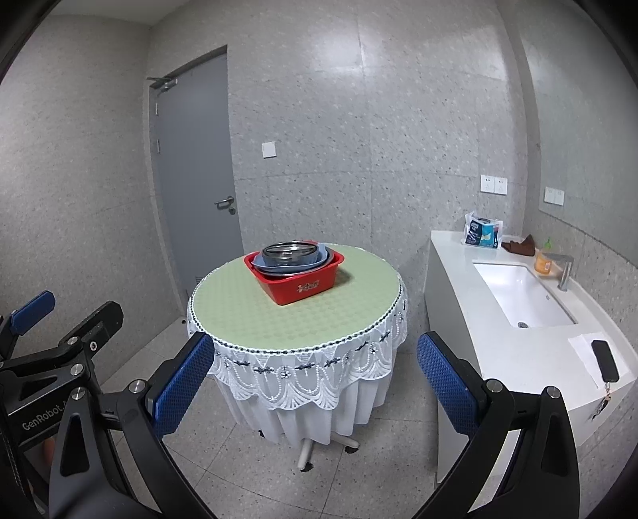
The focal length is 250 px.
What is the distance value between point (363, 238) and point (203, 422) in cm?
132.4

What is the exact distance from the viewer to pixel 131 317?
1.525 m

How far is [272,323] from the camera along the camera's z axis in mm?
470

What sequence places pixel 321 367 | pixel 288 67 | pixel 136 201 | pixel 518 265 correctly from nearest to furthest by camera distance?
pixel 321 367 → pixel 518 265 → pixel 288 67 → pixel 136 201

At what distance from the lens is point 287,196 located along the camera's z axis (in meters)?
1.357

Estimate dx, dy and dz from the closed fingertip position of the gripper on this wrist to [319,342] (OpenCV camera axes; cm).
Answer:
(1.0, 8.9, 27.8)

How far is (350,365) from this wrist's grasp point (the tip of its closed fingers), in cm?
35.3

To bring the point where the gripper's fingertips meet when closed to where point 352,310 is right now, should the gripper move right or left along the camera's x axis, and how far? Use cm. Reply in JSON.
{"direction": "right", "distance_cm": 7.6}

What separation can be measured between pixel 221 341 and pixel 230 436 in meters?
0.902

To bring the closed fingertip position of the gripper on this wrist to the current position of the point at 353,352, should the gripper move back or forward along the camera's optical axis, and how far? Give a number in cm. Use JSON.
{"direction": "forward", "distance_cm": 29.9}

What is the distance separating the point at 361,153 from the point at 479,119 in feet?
2.263

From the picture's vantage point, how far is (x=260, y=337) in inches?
16.84

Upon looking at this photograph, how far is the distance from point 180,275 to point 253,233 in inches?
36.10

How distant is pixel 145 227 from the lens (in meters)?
1.641

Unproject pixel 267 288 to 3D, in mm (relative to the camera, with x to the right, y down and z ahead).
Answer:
(-98, 41, 515)

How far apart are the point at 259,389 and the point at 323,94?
1354 millimetres

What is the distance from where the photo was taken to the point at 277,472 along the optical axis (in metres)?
0.771

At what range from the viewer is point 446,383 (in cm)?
8.2

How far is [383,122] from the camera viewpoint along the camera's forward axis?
1057 millimetres

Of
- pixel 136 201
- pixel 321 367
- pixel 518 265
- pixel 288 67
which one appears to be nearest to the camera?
pixel 321 367

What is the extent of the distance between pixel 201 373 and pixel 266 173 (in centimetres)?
141.0

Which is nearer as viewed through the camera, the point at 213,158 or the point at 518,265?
the point at 518,265

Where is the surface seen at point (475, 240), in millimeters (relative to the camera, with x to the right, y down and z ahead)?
(786, -136, 1006)

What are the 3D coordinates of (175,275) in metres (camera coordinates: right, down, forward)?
(-1.198, 0.058, 1.902)

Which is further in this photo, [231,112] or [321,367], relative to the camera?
[231,112]

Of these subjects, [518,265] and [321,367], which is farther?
[518,265]

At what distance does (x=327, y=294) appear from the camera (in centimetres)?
55.3
